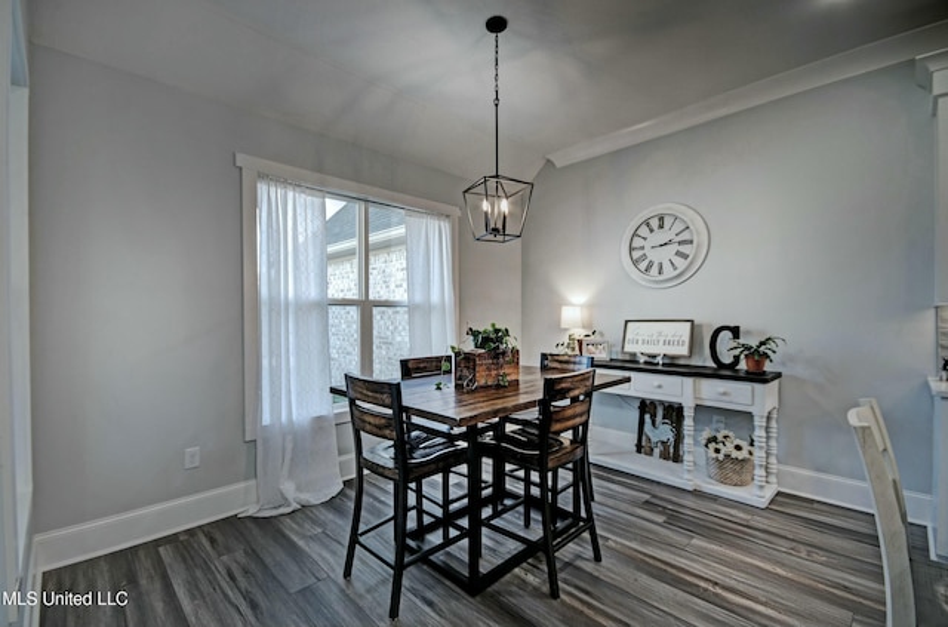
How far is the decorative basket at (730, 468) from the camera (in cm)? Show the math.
Opposite edges: (707, 466), (753, 474)
Real span ≈ 34.0 cm
Span in pixels = sqrt((753 - 707)^2 + (474 - 466)^2) = 47 px
Focal length ≈ 430 px
Depth = focal length * real span / span in pixels = 430 * 34.0 / 47 = 311.1 cm
